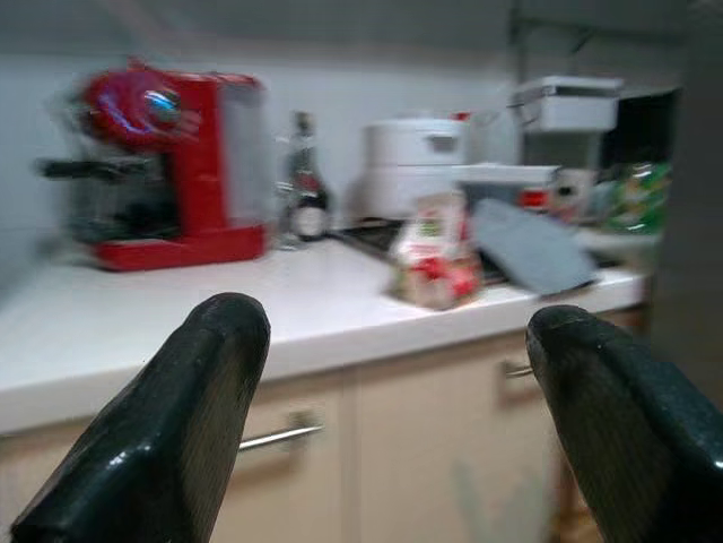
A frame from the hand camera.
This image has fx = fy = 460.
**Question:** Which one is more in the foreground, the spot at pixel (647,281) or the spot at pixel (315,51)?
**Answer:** spot at pixel (647,281)

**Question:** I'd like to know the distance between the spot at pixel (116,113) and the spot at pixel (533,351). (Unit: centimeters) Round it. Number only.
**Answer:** 67

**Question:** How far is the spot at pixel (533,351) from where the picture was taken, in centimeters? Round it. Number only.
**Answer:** 10

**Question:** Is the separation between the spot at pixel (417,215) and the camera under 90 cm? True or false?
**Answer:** True

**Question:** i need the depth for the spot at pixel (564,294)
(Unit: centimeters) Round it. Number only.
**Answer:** 53

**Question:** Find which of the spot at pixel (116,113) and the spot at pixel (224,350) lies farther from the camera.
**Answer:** spot at pixel (116,113)

